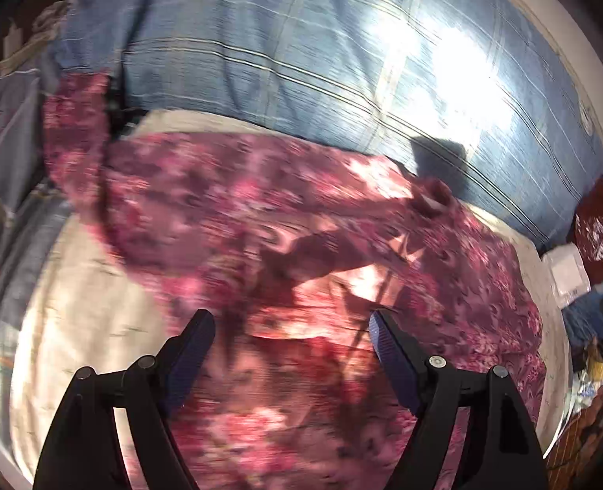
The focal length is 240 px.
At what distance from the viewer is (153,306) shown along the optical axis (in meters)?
0.13

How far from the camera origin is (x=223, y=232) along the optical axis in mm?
163

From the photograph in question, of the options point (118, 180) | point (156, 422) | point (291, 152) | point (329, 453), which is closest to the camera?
point (156, 422)

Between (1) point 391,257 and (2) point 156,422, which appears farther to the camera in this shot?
(1) point 391,257

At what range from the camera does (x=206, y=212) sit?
0.560ft

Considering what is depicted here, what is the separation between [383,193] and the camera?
0.845ft

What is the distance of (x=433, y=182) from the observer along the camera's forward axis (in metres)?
0.29

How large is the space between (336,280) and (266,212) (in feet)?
0.24

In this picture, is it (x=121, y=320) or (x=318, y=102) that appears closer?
(x=121, y=320)

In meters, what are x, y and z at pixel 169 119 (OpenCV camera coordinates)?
(-0.169, -0.163, 0.247)

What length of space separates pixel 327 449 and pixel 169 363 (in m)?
0.10

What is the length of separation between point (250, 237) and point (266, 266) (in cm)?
2.4

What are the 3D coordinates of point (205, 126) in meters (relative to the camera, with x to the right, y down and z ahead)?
(-0.115, -0.143, 0.251)

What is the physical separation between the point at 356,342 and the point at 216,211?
13.6 centimetres

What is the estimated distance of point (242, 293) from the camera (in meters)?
0.14

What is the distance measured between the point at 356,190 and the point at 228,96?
0.20m

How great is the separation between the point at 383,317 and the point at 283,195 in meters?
0.14

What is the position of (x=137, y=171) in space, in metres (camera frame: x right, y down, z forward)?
(-0.147, -0.067, 0.174)

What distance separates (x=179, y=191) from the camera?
0.571 feet

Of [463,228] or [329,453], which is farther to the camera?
[463,228]

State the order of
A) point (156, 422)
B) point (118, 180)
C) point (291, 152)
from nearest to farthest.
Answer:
point (156, 422), point (118, 180), point (291, 152)

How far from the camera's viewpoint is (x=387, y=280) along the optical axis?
6.63 inches

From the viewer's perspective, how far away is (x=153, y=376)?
0.06 m
